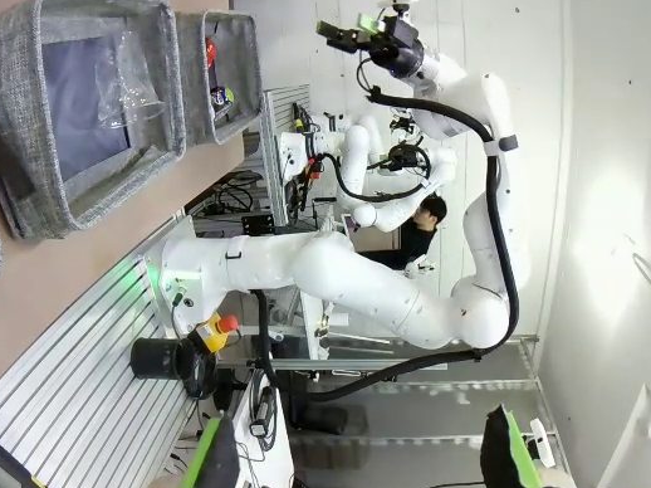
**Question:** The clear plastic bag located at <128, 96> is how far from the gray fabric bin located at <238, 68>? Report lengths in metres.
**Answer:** ~0.395 metres.

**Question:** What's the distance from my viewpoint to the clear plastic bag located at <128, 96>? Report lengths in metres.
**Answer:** ~0.506 metres.

